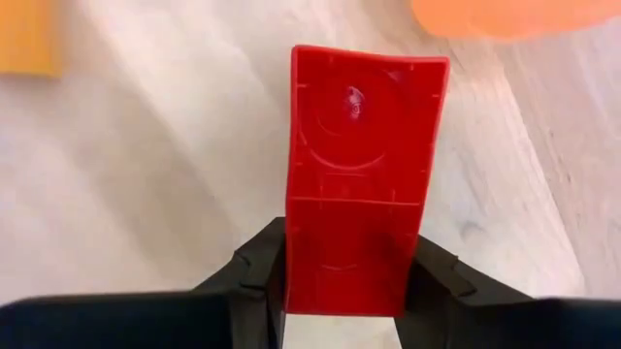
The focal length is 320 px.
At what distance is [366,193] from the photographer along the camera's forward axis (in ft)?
0.239

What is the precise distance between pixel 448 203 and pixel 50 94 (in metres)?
0.202

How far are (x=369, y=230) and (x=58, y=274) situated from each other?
7.11 inches

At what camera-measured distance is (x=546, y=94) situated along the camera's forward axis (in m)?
0.152

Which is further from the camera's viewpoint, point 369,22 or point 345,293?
point 369,22

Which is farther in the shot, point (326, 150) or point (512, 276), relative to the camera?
point (512, 276)

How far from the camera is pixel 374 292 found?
80 mm

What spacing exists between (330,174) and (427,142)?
23 millimetres

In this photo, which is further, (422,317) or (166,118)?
(166,118)

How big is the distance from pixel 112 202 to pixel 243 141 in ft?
0.246

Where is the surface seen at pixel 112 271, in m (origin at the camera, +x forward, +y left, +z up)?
(0.168, 0.107, -0.052)

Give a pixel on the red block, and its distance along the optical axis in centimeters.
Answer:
[364, 174], 7.2 centimeters

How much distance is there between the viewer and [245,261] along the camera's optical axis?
0.072 metres

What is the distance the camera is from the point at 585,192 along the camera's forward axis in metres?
0.164

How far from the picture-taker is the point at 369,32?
0.143 meters

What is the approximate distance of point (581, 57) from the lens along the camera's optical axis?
0.485 feet

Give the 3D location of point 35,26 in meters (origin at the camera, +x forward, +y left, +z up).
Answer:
(0.132, 0.117, 0.063)

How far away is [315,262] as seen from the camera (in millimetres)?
79
